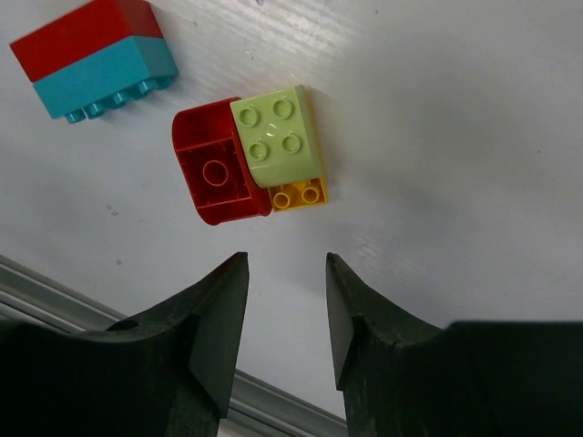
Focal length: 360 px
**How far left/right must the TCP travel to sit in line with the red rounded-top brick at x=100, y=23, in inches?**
3.4 inches to the left

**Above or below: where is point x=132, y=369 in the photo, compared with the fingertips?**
below

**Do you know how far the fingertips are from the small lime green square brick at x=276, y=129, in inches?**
2.4 inches

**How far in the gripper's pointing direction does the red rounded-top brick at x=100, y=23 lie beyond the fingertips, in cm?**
9.2 centimeters

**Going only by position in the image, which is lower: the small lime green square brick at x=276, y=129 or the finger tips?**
the finger tips

